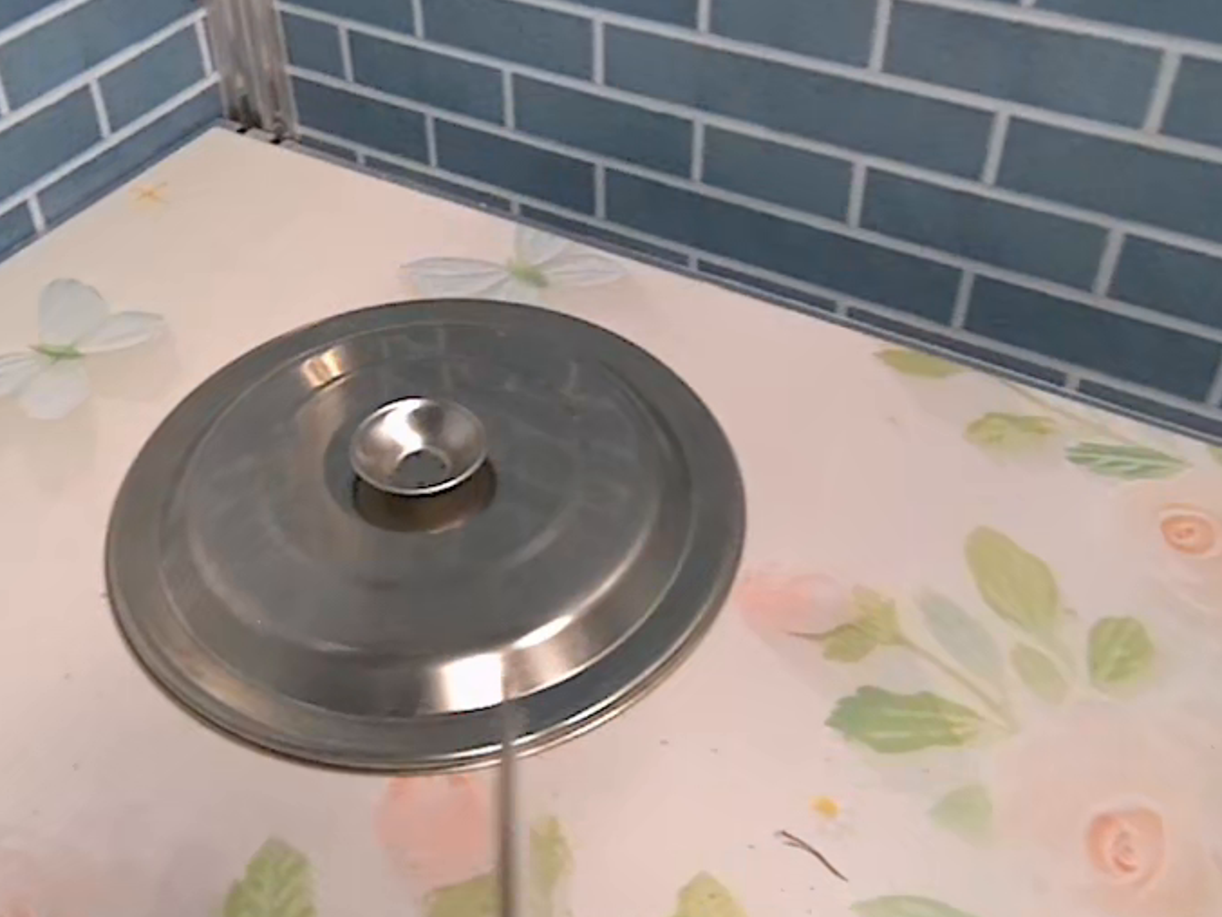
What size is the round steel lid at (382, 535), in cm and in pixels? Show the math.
Real size ≈ 25.4 cm
Opposite edges: (109, 535), (740, 535)
Apparent size = 740 - 109 = 631 px
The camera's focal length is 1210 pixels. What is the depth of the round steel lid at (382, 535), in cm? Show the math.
Depth = focal length * real size / apparent size = 1210 * 25.4 / 631 = 48.7 cm
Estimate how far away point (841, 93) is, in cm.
57.9
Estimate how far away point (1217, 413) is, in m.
0.571
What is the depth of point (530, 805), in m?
0.406
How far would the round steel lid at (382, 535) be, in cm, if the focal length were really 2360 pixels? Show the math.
Depth = focal length * real size / apparent size = 2360 * 25.4 / 631 = 95.0 cm
